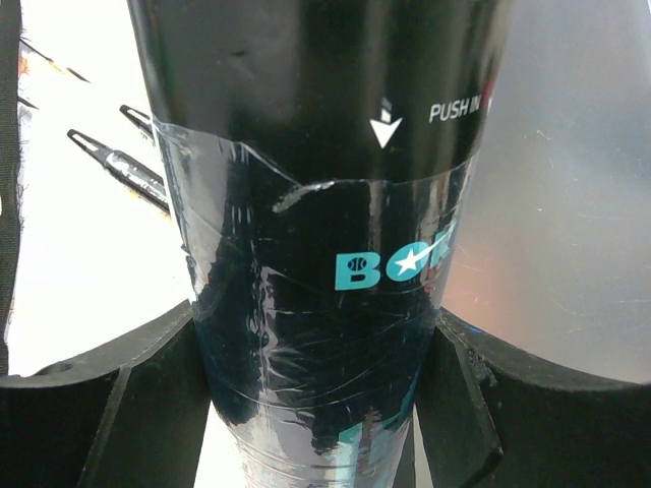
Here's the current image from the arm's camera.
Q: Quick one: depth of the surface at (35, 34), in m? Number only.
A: 0.394
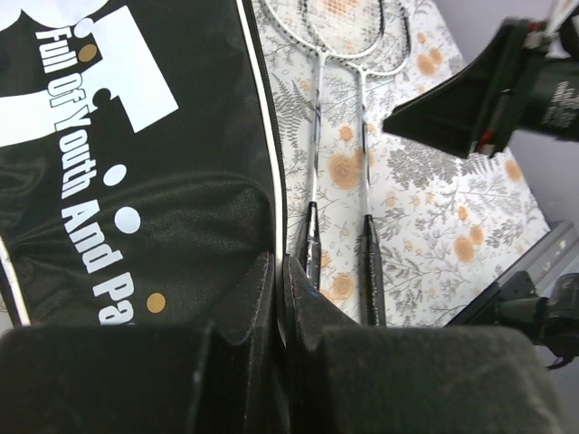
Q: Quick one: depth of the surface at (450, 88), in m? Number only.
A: 0.279
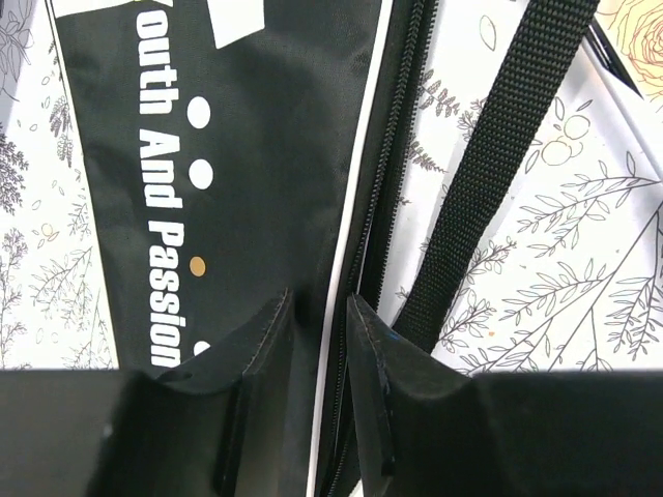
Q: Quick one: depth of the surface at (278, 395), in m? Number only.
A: 0.107
